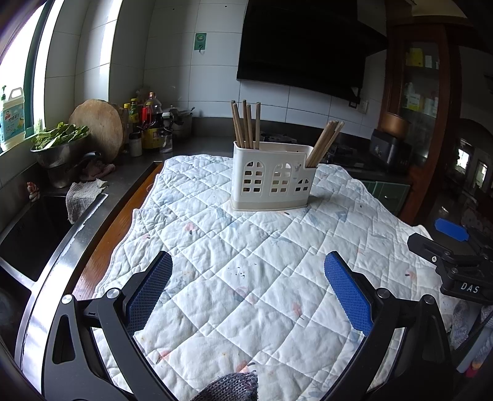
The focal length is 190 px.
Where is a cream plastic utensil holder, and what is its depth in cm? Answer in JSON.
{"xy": [271, 177], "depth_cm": 39.5}
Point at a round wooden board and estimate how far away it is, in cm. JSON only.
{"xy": [100, 116], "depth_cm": 52.8}
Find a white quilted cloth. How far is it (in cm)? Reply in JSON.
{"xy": [249, 299], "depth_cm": 23.8}
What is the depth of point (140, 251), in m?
0.283
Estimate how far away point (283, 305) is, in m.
0.232
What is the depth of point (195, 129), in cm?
113.3
